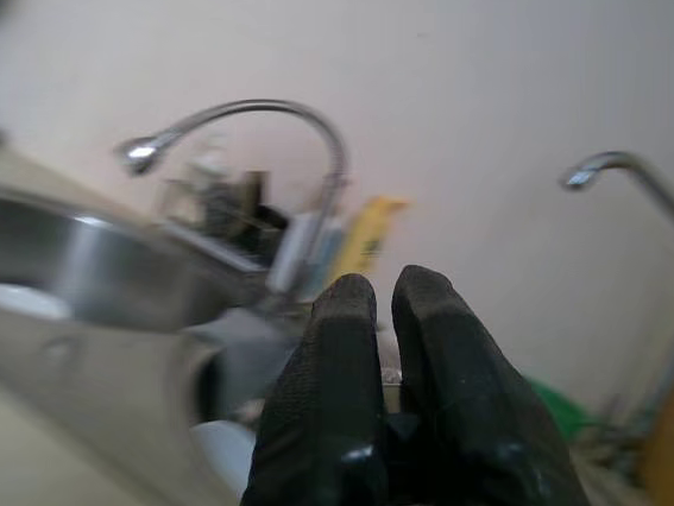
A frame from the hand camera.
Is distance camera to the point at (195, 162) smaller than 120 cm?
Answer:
yes
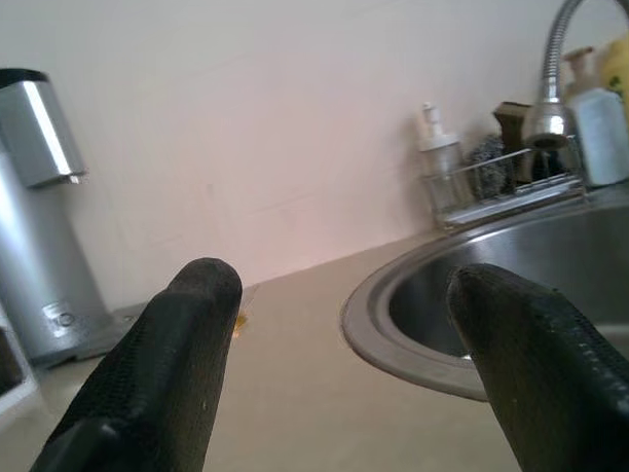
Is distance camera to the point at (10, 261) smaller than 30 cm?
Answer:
no
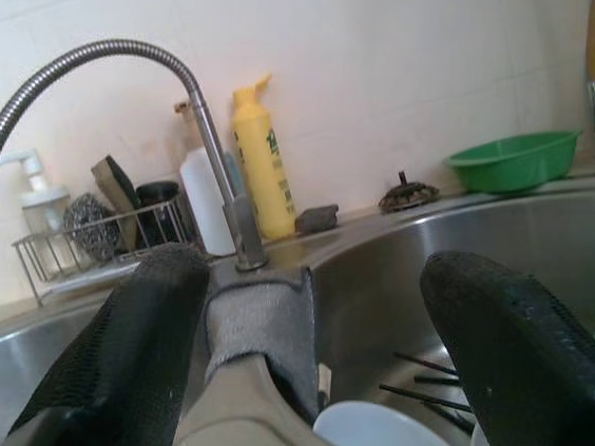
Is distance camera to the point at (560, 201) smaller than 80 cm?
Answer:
yes
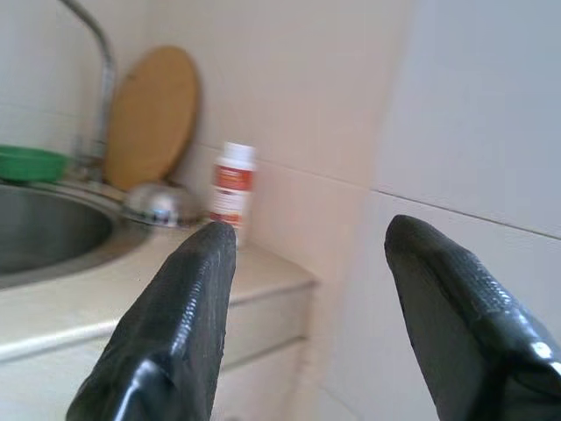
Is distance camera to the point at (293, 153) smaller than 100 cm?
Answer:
yes
